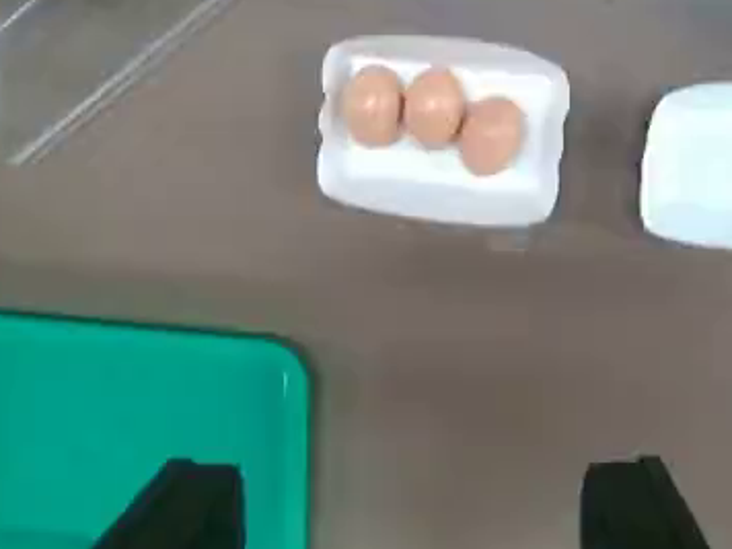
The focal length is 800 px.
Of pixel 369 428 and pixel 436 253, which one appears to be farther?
pixel 369 428

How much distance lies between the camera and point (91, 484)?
2.420ft

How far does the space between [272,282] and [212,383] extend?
105 millimetres

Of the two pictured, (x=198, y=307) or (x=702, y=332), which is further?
(x=198, y=307)

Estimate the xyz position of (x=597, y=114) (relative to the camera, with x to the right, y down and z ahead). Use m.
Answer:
(0.167, -0.116, 0.554)

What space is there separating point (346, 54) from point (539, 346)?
0.878 ft

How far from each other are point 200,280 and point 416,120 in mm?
227

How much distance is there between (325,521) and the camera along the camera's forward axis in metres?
0.712

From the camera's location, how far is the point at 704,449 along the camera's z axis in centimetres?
62.7

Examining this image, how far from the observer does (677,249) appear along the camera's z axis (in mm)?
576

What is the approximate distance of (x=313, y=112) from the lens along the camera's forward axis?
59.1 centimetres

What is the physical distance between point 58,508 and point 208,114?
0.388m

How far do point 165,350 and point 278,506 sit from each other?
0.168 meters

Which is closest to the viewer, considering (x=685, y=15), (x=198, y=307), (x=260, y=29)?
(x=685, y=15)

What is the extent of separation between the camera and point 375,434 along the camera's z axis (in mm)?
674

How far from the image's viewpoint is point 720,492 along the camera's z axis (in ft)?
2.092

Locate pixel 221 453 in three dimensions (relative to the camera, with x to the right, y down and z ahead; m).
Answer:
(-0.120, 0.150, 0.702)

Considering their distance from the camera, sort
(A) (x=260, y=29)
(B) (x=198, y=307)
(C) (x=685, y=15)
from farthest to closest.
(B) (x=198, y=307), (A) (x=260, y=29), (C) (x=685, y=15)

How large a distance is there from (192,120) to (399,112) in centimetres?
16.3

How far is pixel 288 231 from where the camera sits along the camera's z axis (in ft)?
2.053

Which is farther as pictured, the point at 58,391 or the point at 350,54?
the point at 58,391

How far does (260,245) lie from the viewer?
0.634 metres

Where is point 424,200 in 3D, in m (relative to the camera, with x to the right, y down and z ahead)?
(0.043, -0.054, 0.576)
